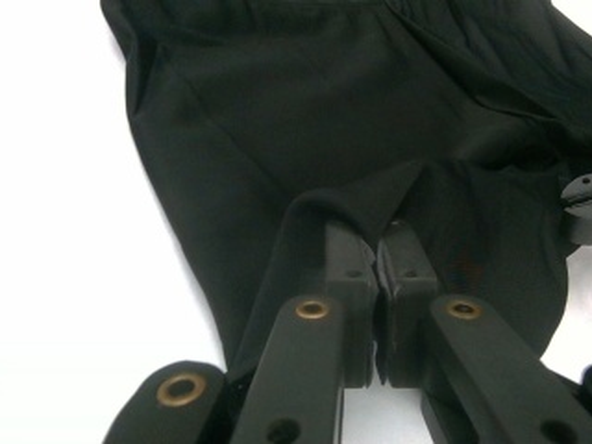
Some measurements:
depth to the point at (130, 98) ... 6.7 in
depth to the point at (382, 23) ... 9.6 in
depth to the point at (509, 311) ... 6.1 in
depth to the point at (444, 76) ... 9.4 in
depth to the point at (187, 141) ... 6.6 in
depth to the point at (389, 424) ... 5.2 in
